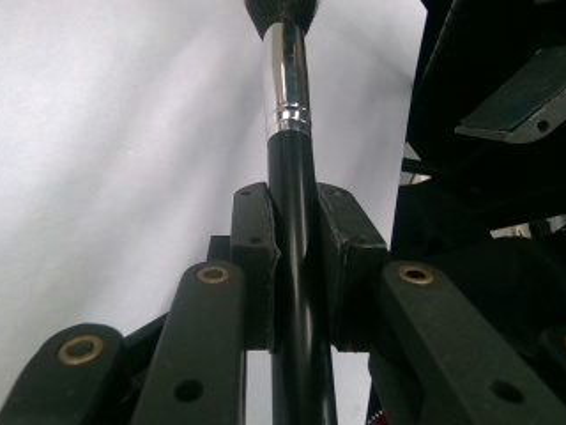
I want to know how far the ferrule is from the camera. Not visible? Then just say "absent".
=> 10.0 centimetres
From this vantage point, how far off is the spot at 287,115?
=> 9.4 centimetres
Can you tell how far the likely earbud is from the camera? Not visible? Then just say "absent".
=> absent
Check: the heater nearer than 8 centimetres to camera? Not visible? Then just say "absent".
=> absent
